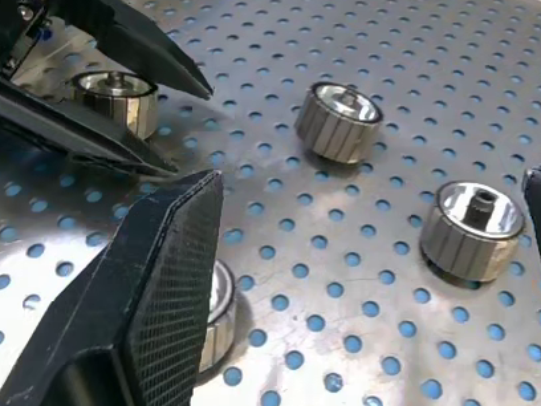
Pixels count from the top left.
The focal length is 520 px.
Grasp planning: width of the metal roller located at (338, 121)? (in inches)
1.4 in

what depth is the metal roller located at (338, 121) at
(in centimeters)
22.3 cm

